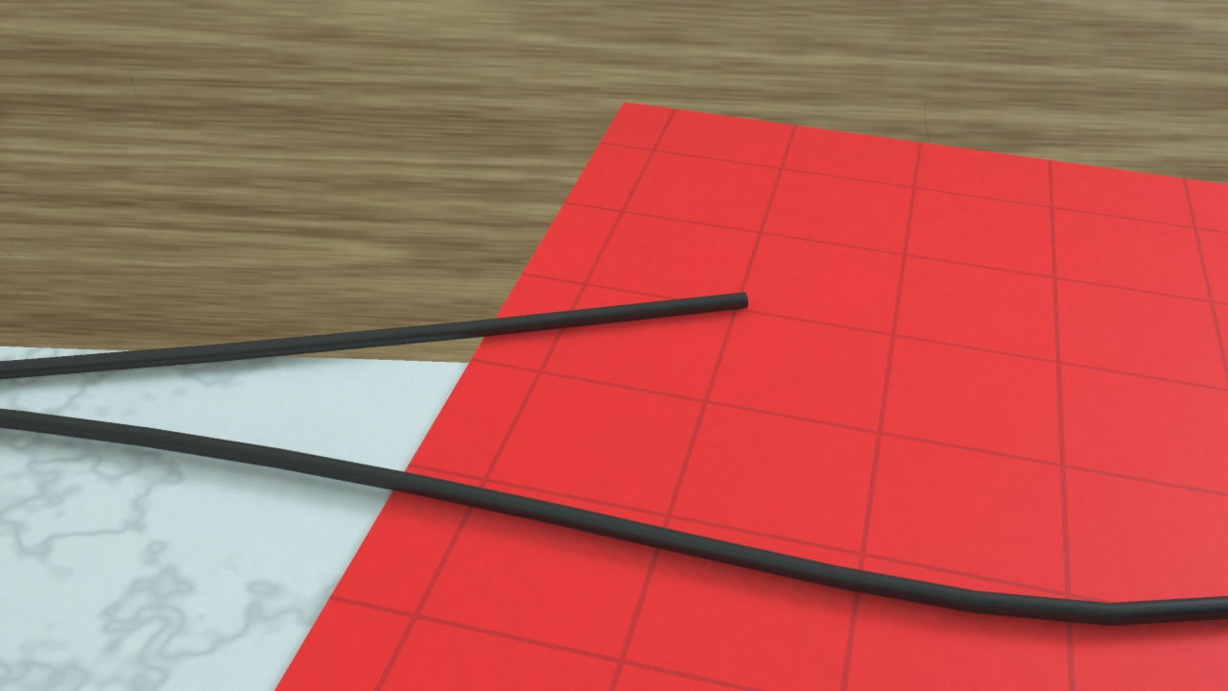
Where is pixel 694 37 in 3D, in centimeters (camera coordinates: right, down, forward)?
(3.6, -13.8, 57.8)

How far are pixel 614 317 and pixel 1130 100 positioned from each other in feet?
1.422

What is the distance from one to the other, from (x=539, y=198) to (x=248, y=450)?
42.9 cm

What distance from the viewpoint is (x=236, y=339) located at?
0.680 meters

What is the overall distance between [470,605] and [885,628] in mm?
60

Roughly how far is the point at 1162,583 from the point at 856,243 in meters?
0.102

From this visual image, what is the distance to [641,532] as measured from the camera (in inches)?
7.72

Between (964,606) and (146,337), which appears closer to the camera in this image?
(964,606)

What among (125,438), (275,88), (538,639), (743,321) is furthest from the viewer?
(275,88)

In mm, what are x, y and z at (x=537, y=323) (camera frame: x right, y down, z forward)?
(-14, -4, 241)

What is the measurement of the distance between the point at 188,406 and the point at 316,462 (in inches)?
1.25

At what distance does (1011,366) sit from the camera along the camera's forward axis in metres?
0.239

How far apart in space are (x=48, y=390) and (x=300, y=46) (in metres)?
0.388

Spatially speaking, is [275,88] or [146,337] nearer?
[275,88]

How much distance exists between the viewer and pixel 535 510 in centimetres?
20.0

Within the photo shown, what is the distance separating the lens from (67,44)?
0.586 m

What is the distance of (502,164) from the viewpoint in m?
0.617

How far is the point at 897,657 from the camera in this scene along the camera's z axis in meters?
0.181

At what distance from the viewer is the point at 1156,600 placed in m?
0.188

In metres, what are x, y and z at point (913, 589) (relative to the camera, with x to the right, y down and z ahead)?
(0.044, 0.036, 0.188)

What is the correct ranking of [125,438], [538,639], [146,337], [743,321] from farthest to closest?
[146,337] > [743,321] > [125,438] > [538,639]

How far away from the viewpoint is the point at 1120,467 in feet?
0.709

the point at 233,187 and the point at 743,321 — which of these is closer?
the point at 743,321
